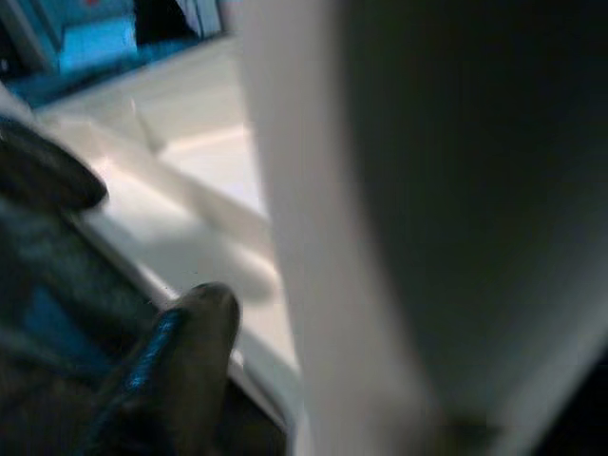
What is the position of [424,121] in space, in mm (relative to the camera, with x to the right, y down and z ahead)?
(20, -17, 63)

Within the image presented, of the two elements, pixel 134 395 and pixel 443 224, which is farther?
pixel 443 224

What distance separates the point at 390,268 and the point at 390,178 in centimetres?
2.2

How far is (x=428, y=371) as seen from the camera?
101 mm

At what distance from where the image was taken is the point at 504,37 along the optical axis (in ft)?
0.218

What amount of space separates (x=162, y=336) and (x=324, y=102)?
0.063 meters

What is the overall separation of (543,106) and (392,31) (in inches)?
2.58

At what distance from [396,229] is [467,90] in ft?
0.105

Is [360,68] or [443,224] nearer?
[360,68]

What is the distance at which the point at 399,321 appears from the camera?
0.071 meters

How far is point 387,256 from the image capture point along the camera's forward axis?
0.065 m

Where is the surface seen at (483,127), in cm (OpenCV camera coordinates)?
(4.3, -2.3, 9.3)

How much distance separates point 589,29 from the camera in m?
0.073

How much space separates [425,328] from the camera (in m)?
0.101

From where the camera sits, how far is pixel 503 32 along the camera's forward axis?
6.6cm

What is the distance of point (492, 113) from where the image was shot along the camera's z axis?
8.6 centimetres

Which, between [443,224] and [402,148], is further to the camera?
[443,224]

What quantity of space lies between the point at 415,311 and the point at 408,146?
3.5 centimetres

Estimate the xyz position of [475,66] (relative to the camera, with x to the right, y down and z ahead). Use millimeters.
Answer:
(27, -25, 61)

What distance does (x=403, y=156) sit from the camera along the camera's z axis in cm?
6.6
